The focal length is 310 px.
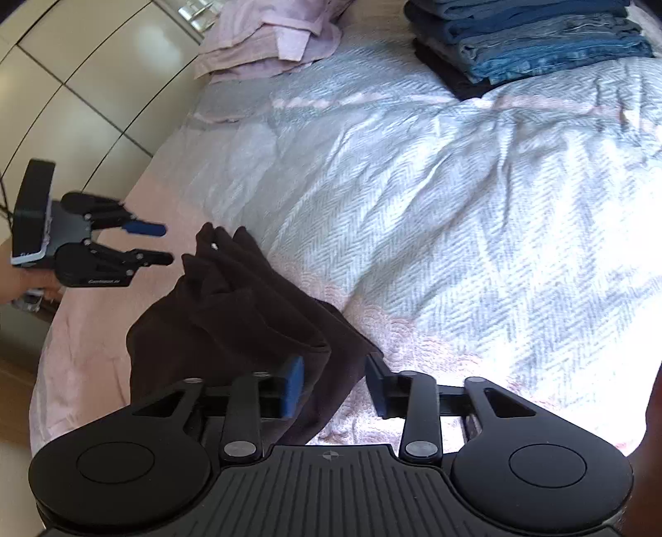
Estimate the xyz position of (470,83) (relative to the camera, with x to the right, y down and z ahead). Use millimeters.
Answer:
(147, -223, 257)

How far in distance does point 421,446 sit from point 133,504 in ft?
0.192

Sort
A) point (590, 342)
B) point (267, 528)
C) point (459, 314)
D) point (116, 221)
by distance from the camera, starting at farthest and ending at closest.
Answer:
point (116, 221) > point (459, 314) > point (590, 342) > point (267, 528)

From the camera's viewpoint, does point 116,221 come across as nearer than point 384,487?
No

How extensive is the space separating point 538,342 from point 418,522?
5.54 inches

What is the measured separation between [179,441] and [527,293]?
0.176 m

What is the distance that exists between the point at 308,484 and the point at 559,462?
0.169 ft

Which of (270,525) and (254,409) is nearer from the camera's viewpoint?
(270,525)

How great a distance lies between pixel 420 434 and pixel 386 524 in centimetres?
2.8

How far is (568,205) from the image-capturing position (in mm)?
152

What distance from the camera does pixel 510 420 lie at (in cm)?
6.1

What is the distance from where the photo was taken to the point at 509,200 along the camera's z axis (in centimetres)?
17.4

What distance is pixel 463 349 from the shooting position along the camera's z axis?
162 millimetres

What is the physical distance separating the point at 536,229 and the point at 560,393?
0.325 ft

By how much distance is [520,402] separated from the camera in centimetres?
6.9

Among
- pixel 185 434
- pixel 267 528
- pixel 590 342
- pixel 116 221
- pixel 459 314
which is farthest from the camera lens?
pixel 116 221

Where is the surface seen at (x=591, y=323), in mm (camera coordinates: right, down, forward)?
(139, 20, 123)

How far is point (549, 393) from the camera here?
0.408 feet

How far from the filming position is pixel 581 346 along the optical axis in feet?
0.403

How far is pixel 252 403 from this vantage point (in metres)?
0.076

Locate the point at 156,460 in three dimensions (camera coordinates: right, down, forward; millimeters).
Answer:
(-36, 35, 46)

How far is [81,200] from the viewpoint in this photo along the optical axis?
21.7cm

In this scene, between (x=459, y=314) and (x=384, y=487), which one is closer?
(x=384, y=487)
